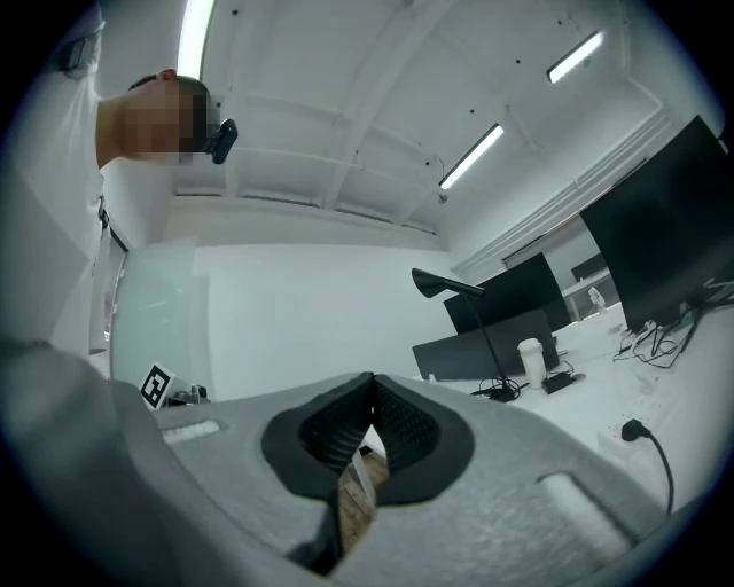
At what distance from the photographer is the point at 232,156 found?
4.759 ft

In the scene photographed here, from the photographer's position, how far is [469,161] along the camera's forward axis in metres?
1.811

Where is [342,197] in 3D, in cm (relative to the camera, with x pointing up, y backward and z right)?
(158.1, -274.7, -48.4)

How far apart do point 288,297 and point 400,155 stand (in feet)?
8.341

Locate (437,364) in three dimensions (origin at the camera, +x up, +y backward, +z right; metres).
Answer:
(-0.444, -0.955, 0.400)

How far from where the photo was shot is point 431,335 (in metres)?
2.345

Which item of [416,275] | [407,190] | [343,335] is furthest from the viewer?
[407,190]

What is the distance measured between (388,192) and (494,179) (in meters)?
2.124

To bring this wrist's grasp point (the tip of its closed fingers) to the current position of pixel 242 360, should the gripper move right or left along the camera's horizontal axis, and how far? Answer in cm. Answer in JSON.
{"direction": "left", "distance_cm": 112.2}

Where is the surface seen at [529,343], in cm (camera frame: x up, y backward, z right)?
(-18.2, -45.3, 53.8)

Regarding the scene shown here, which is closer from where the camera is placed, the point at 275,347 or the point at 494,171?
the point at 275,347

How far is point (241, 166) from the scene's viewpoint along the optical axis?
172.6 cm

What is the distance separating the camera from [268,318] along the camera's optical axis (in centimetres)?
152.2

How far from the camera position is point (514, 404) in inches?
16.28

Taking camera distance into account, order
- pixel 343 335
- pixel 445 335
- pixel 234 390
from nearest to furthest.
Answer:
pixel 234 390, pixel 343 335, pixel 445 335

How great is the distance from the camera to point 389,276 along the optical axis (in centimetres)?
243.9

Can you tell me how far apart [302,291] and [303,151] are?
1.899m

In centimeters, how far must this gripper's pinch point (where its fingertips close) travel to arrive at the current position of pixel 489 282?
94.4

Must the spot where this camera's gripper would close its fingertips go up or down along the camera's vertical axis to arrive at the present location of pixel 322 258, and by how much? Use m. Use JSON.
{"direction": "up", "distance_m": 0.442}

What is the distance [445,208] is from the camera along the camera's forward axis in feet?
11.077

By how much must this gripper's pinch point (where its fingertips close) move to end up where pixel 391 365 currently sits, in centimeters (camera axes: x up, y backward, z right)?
(-81.0, -178.0, 24.8)

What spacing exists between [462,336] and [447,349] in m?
0.129

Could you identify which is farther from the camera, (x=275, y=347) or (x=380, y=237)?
(x=380, y=237)

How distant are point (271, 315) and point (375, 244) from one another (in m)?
1.982

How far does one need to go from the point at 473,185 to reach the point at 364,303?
3.191 meters

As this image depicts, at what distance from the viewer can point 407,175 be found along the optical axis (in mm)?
2595
